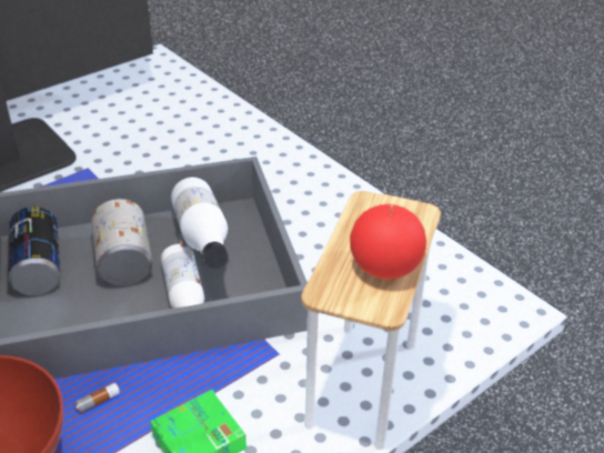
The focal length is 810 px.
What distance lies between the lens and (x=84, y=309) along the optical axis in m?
1.072

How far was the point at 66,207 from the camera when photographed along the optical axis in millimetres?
1181

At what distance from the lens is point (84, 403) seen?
94.1cm

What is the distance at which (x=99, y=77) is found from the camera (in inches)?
61.34

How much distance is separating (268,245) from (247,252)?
3.4 centimetres

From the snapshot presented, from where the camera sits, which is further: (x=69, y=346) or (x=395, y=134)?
(x=395, y=134)

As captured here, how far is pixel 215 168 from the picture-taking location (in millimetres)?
1209

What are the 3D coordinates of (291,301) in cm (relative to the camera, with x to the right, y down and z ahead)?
(-1.3, 9.4, 100.9)

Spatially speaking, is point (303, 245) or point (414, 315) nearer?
point (414, 315)

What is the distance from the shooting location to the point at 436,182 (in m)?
2.414

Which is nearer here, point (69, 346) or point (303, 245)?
point (69, 346)

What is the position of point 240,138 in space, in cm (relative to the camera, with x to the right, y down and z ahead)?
(-10.7, -15.4, 140.0)

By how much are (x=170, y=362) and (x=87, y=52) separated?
1.941ft

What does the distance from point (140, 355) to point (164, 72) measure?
742 mm

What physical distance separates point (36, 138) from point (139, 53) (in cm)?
22.9

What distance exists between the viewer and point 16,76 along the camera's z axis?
4.168 ft

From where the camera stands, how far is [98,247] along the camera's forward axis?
3.548 feet
